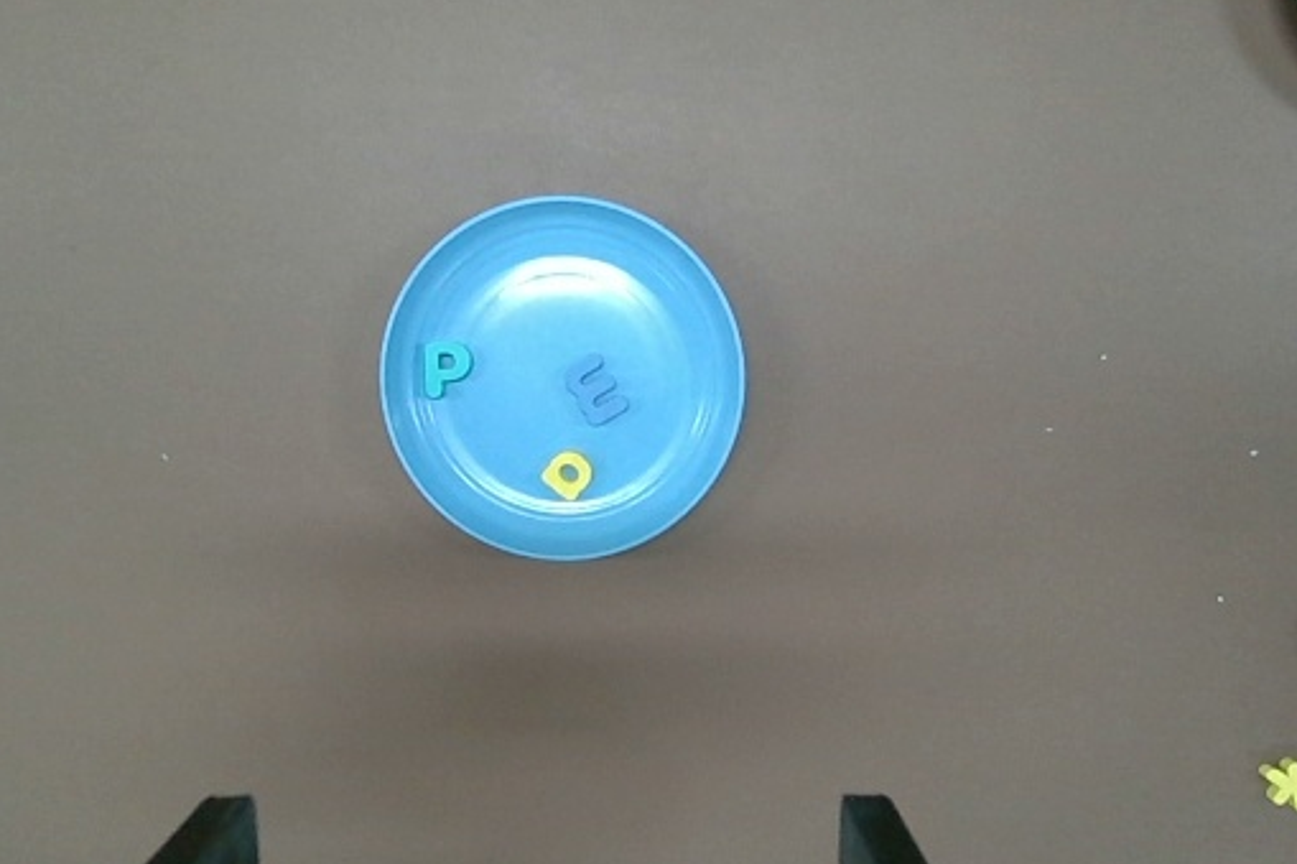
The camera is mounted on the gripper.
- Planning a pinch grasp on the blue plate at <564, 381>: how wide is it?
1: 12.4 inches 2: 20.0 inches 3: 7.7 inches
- 3
